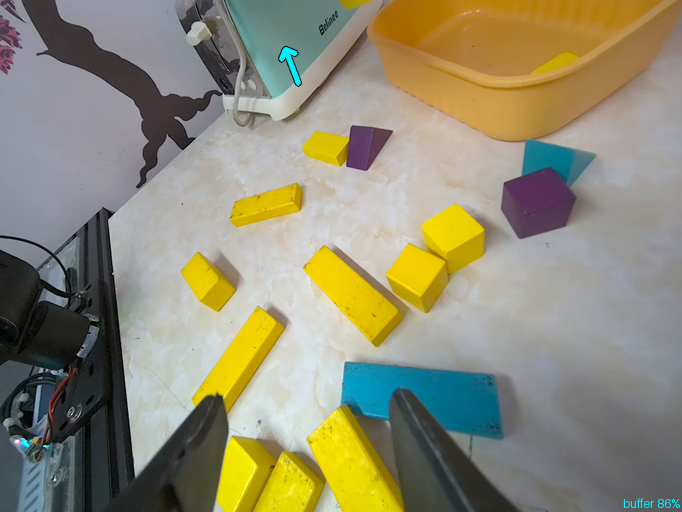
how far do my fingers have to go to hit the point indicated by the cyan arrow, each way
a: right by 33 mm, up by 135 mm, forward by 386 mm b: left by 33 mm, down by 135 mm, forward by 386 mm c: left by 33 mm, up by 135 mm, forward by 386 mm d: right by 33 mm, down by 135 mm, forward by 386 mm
c: left by 33 mm, up by 135 mm, forward by 386 mm

